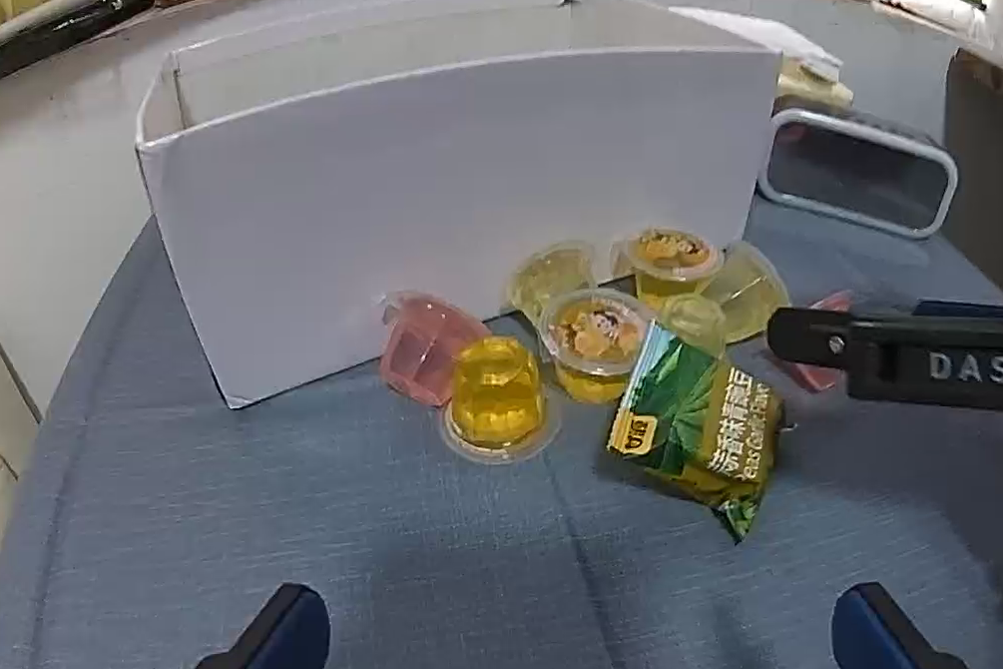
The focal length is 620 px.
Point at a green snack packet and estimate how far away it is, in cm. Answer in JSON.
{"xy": [693, 419], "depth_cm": 20.3}
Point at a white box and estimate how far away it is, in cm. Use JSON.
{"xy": [326, 163], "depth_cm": 18.4}
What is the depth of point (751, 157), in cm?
29.6
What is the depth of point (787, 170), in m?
0.371
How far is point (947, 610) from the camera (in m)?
0.186
